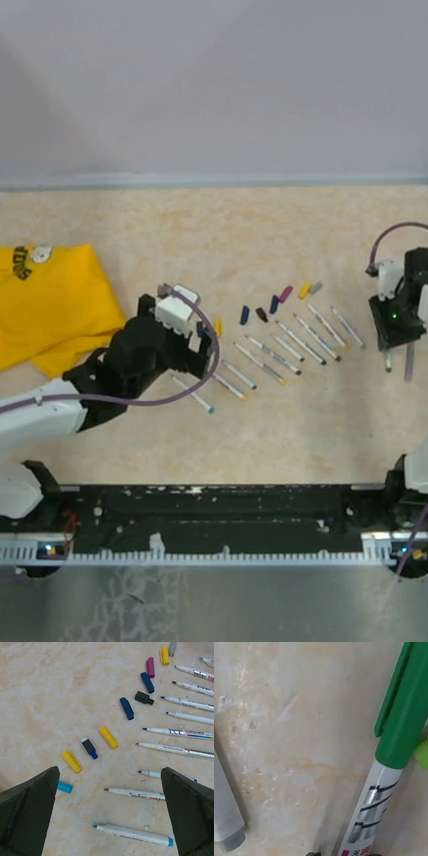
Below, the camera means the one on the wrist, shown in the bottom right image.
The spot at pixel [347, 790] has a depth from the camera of 0.137 m.
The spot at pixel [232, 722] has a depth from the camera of 0.132 m.
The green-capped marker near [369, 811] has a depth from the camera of 0.128 m.
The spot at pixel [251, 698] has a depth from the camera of 0.129 m.
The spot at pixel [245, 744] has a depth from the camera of 0.135 m.
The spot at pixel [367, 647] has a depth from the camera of 0.120 m.
